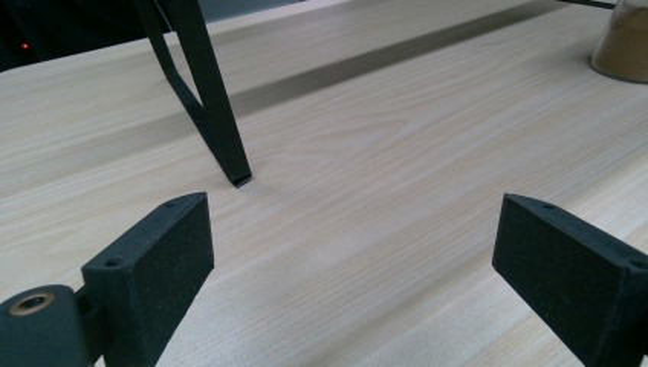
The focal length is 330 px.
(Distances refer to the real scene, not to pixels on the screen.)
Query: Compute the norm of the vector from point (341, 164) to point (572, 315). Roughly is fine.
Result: 220 millimeters
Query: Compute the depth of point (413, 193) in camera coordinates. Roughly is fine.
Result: 255 millimeters
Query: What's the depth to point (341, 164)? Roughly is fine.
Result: 288 millimeters
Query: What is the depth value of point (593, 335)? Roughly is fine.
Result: 72 millimeters
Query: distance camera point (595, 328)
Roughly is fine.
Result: 72 millimeters
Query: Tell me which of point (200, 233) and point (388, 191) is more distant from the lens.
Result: point (388, 191)
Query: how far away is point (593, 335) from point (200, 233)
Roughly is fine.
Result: 95 millimeters
